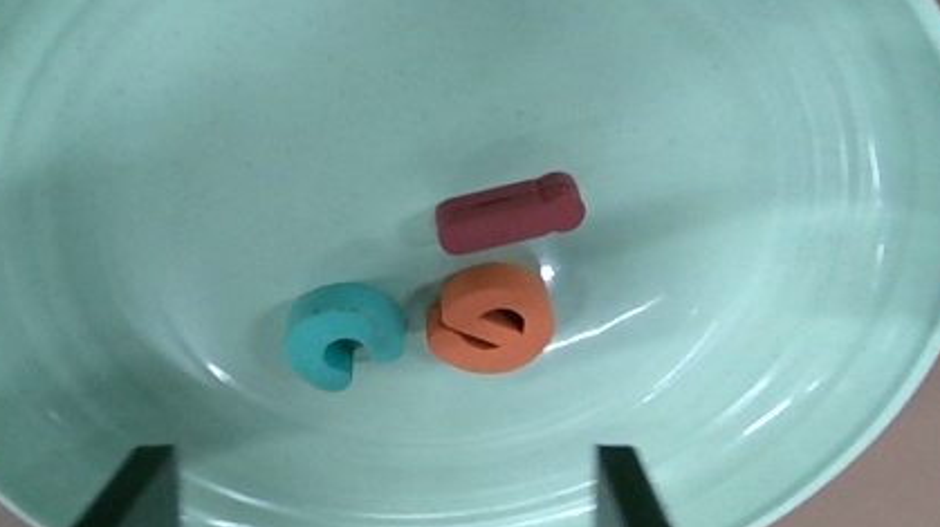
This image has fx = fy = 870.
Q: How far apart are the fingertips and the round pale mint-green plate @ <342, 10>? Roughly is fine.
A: 0.09 metres
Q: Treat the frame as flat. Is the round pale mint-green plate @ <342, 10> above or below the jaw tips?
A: above
